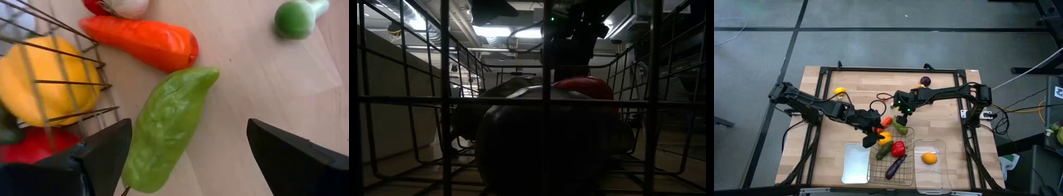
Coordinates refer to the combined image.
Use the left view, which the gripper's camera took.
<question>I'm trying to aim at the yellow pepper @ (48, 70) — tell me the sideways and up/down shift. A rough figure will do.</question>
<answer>It needs 117mm to the left and 26mm up.</answer>
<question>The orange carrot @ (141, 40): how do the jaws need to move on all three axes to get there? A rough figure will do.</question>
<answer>About 38mm to the left, 49mm up and 63mm forward.</answer>
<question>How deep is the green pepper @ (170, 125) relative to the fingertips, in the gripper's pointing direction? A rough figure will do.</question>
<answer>Approx. 22mm.</answer>
